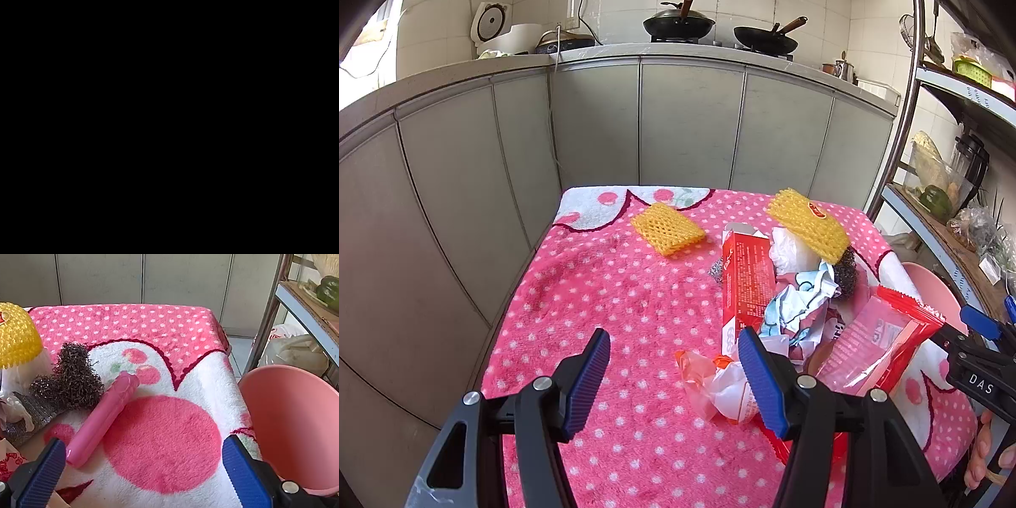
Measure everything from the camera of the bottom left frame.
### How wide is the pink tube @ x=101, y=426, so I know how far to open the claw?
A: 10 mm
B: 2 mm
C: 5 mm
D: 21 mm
D

